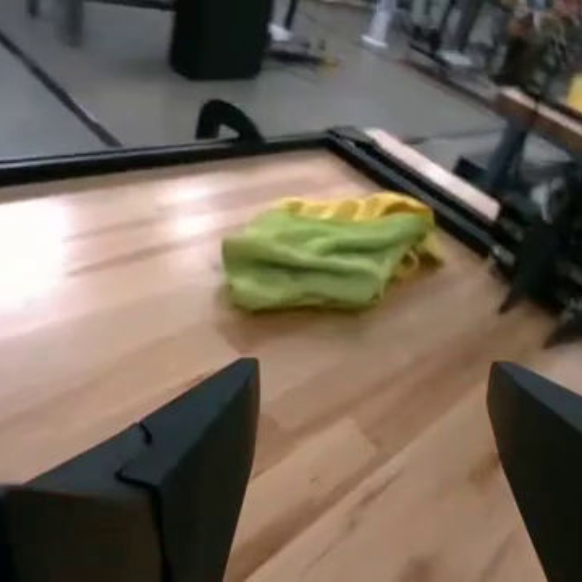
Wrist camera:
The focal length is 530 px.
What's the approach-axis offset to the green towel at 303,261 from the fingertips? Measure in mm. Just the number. 348
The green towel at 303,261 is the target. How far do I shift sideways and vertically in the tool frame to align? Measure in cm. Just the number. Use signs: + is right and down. [-4.2, 7.3]
